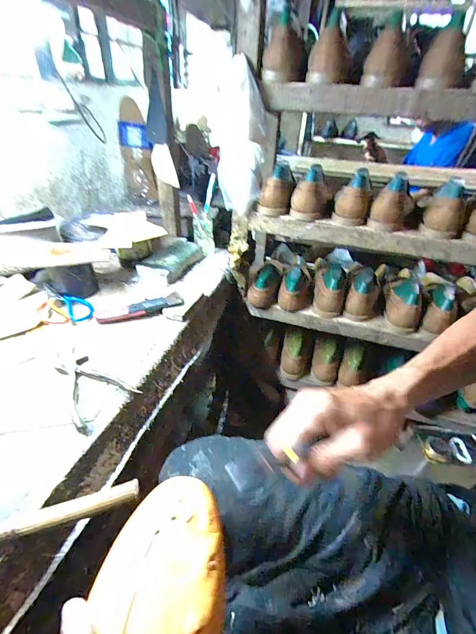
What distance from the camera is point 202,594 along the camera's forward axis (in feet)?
0.75

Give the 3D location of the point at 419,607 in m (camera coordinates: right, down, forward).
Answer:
(0.196, 0.314, 0.325)

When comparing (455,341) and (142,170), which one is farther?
(142,170)

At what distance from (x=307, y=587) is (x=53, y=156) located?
121.6 cm

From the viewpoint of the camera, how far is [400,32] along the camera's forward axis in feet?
1.69

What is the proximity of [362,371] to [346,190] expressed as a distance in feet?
1.69

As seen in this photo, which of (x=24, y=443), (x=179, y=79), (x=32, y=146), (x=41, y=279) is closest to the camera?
(x=24, y=443)

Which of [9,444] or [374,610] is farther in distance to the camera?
[9,444]

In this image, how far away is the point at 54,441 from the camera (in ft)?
1.38

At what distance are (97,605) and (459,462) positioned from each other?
88.0cm

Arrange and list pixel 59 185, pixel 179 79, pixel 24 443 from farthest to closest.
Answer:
pixel 179 79 → pixel 59 185 → pixel 24 443

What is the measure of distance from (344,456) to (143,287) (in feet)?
2.09

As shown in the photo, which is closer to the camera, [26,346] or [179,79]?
[26,346]

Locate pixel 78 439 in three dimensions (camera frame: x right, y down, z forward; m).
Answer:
(-0.222, 0.171, 0.422)

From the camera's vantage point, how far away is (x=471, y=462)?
2.515ft

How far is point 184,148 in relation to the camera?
129.4 cm

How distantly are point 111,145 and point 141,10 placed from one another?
0.49m

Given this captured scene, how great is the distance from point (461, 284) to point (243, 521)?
1190mm

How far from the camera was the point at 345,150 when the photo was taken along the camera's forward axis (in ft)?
5.96

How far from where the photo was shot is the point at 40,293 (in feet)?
2.20

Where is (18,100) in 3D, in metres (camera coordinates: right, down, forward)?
(-0.602, -0.596, 0.829)

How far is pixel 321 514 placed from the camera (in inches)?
14.09

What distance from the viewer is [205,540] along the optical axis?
255 millimetres
